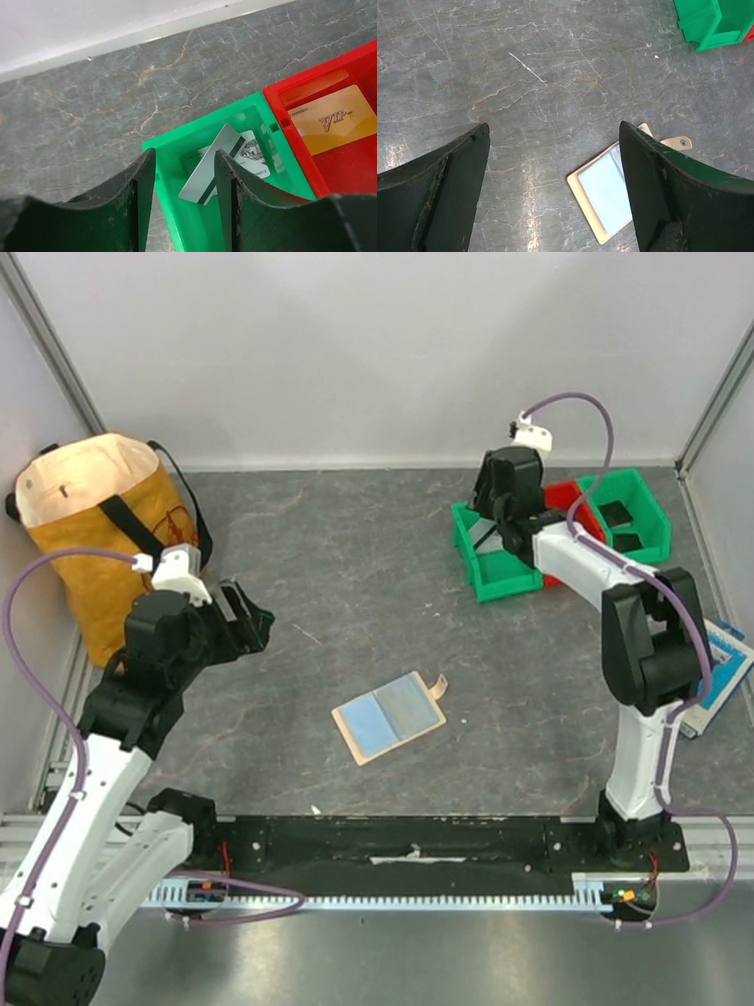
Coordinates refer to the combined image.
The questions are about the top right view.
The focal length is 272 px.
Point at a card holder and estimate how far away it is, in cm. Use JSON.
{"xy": [602, 195], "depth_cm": 37.1}
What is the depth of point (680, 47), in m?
0.489
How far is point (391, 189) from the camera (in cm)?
6.2
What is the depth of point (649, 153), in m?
0.101
